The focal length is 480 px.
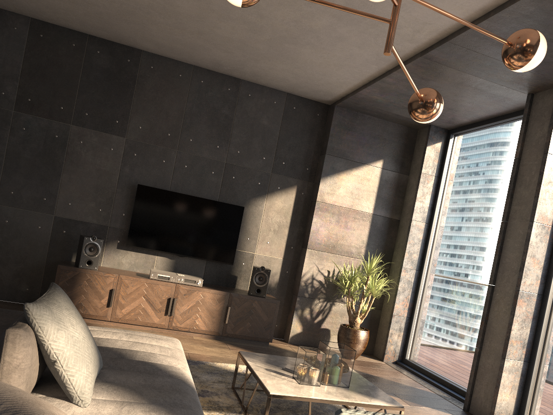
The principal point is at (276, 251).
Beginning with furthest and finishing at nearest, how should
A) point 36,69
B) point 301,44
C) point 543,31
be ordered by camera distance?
point 36,69
point 301,44
point 543,31

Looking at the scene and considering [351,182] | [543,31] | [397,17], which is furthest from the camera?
[351,182]

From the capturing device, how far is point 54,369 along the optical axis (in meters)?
2.00

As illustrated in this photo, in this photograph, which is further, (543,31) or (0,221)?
(0,221)

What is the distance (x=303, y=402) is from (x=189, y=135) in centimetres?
341

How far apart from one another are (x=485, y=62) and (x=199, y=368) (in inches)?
139

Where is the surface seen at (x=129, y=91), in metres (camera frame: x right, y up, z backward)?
(-1.66, 1.81, -5.41)

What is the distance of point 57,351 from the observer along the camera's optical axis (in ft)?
6.49

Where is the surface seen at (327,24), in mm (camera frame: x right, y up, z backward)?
(423, 1878, -3954)

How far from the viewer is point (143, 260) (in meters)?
5.58

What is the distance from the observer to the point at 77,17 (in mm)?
4837

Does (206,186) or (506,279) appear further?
(206,186)

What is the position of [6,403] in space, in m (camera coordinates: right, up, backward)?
(-0.66, -0.37, -1.16)

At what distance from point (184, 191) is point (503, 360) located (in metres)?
3.80

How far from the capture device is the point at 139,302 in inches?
201

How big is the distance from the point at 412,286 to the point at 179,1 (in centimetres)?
409

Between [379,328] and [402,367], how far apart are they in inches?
23.3

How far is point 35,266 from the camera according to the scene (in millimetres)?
5274

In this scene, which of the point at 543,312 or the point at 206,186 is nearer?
the point at 543,312

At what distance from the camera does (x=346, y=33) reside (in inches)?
159

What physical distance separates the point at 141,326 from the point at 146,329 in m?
0.06

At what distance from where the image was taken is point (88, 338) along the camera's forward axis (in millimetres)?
2225

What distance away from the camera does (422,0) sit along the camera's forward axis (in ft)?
6.60
